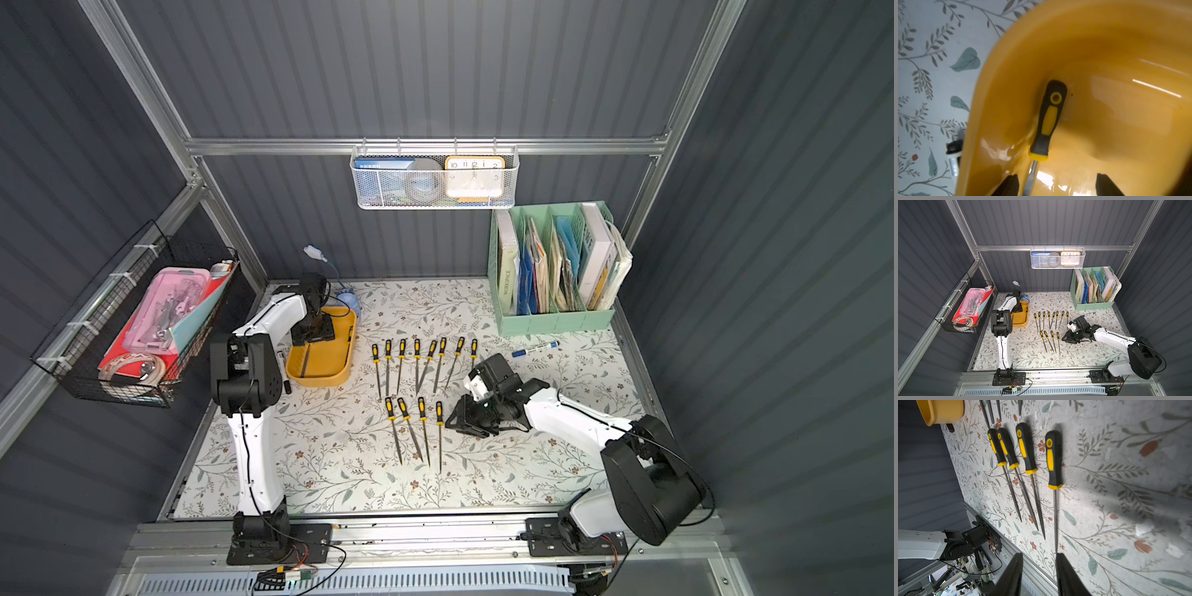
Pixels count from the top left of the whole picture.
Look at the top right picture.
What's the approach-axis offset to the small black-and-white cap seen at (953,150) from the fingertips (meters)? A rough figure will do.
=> 0.03 m.
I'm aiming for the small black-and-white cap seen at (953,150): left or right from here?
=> Left.
